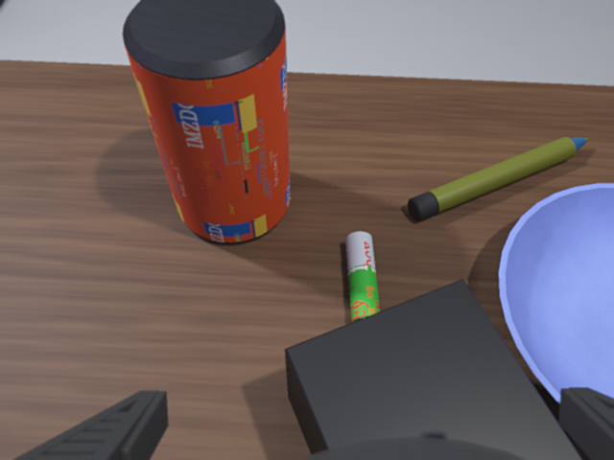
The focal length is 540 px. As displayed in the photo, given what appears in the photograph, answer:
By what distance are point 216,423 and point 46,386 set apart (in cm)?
8.3

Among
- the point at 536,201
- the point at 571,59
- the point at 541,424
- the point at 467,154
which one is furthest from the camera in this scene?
the point at 571,59

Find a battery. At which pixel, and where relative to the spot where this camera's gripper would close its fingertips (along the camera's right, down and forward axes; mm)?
[362, 275], offset (14, -20, 141)

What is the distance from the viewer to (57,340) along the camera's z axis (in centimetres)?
26.8

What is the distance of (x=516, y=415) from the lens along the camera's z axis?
0.620 feet

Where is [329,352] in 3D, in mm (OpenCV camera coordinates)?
(8, 46, 202)

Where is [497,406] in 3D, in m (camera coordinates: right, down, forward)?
(0.067, 0.063, 0.191)

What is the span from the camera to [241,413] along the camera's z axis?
9.79 inches

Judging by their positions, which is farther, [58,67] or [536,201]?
[58,67]

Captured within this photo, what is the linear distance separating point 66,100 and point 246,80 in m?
0.210

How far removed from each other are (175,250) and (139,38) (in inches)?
4.88

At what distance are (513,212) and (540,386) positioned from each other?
103mm

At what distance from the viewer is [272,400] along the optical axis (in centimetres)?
25.2

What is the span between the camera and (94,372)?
259 millimetres

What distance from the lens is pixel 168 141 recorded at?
0.783 ft

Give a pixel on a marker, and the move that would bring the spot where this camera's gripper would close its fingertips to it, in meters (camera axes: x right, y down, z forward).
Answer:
[493,177], offset (0.094, -0.074, 0.179)

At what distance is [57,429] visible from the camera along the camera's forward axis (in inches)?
9.61

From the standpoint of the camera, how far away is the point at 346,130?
350 mm

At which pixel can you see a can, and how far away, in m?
(217,109), 0.216 m

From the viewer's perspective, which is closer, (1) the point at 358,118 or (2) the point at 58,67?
(1) the point at 358,118
